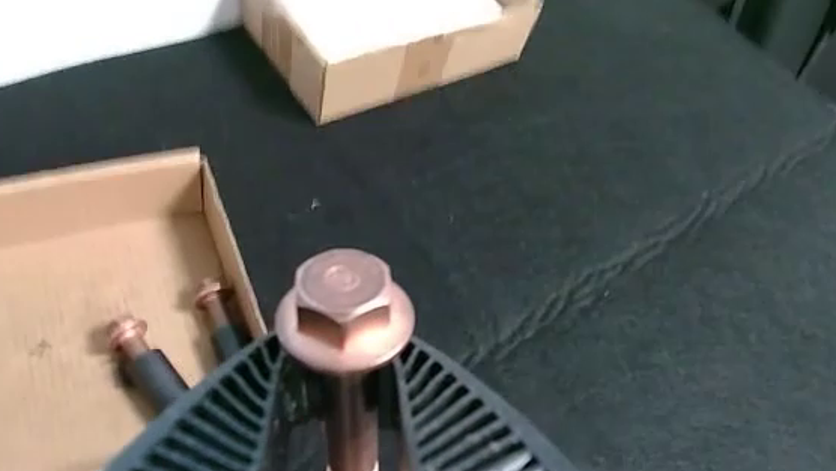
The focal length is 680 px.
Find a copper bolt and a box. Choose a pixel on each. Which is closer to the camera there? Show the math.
Copper bolt: at (127, 333), depth ≈ 30.6 cm
Box: at (340, 89), depth ≈ 42.1 cm
Compare the depths: 30.6 < 42.1
Answer: copper bolt
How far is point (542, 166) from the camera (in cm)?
46.1
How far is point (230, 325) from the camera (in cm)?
31.9
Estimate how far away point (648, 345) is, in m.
0.391
